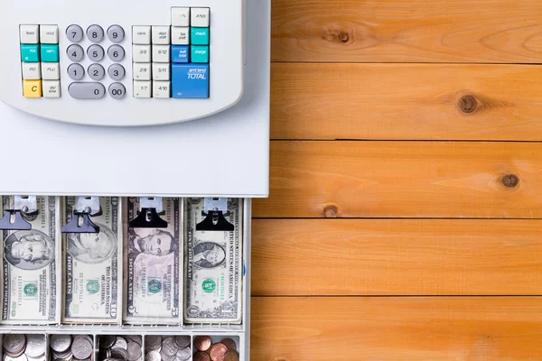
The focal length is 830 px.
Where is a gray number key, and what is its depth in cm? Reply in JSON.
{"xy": [87, 90], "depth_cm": 85.1}
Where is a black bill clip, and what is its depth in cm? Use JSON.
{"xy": [83, 216], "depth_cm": 92.6}
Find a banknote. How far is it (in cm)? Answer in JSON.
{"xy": [212, 266], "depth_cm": 98.0}
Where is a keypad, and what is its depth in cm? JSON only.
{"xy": [172, 56], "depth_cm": 84.7}
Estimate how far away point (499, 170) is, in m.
1.06
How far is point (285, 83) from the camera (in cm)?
103.3
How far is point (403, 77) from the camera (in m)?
1.04
